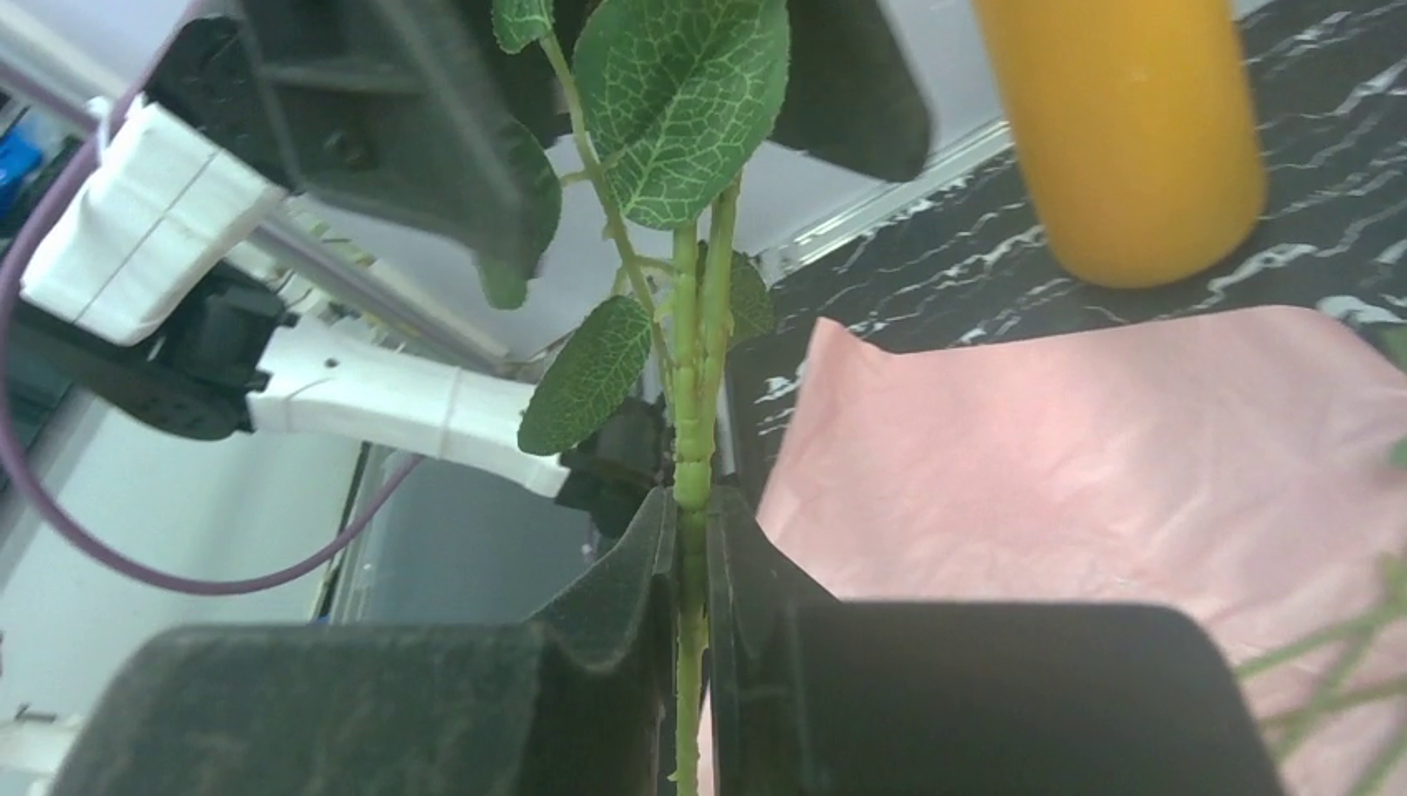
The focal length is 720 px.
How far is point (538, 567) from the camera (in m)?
0.677
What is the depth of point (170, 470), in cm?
196.5
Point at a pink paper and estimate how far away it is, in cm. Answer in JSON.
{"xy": [1135, 463], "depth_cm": 40.4}
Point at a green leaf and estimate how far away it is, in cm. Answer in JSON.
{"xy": [681, 58], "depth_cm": 10.7}
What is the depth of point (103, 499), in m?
1.831
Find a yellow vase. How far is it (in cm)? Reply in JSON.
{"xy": [1120, 73], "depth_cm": 33.5}
